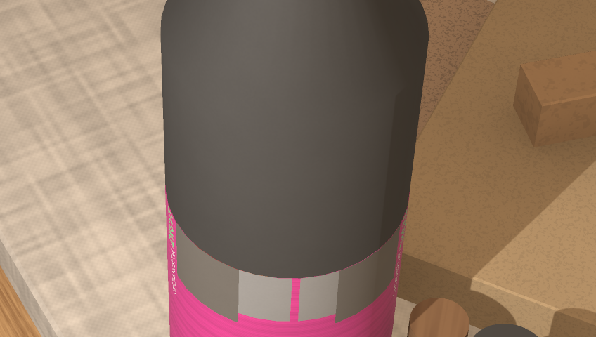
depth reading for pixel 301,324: 631 mm
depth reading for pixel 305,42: 543 mm
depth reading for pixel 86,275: 804 mm
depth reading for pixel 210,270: 622 mm
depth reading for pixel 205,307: 640 mm
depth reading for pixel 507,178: 751 mm
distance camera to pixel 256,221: 590 mm
